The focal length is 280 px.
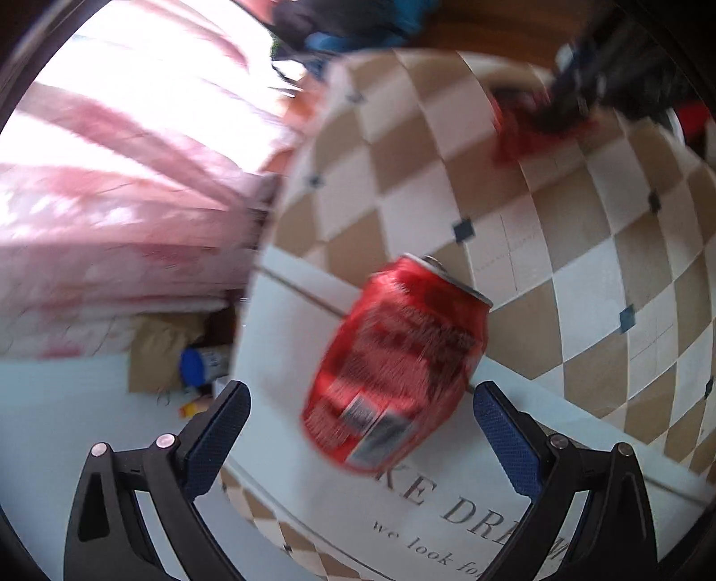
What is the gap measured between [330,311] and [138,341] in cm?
86.9

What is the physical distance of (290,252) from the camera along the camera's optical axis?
18.8cm

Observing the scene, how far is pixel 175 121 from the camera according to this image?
471mm

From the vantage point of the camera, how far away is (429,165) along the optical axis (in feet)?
0.459

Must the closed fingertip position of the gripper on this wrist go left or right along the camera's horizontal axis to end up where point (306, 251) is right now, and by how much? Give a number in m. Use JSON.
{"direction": "left", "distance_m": 0.036}

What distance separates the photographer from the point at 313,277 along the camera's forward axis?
0.584 ft

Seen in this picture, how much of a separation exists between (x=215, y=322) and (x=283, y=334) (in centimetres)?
86.9

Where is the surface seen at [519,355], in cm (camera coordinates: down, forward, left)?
(2.6, 11.9, -7.9)

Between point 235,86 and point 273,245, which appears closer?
point 273,245

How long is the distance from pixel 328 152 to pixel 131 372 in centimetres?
97.6

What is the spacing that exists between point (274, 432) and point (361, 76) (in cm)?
29.3

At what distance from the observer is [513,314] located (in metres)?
0.121

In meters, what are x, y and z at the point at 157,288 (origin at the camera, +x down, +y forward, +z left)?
(-0.034, 0.535, 0.492)

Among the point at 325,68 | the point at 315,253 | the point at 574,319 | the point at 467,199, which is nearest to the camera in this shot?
the point at 574,319

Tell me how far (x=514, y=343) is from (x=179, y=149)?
0.789 metres

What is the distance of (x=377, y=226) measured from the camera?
0.512ft

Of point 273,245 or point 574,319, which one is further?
point 273,245

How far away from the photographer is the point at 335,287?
0.169 metres

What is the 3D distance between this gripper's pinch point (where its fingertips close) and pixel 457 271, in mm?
71

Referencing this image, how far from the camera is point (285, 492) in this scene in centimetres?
19.7

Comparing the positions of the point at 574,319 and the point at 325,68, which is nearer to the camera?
the point at 574,319

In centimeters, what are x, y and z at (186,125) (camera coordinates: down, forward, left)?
(-47.0, 50.7, 46.0)

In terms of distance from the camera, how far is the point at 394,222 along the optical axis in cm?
15.1

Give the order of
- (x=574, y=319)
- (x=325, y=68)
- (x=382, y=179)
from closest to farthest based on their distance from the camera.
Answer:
1. (x=574, y=319)
2. (x=382, y=179)
3. (x=325, y=68)

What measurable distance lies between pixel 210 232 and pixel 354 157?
2.240 feet

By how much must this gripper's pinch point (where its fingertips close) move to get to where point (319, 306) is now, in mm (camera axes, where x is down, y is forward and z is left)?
(-32, 45, 26)

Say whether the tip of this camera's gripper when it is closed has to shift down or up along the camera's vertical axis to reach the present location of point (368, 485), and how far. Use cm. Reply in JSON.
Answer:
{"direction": "down", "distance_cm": 9.0}
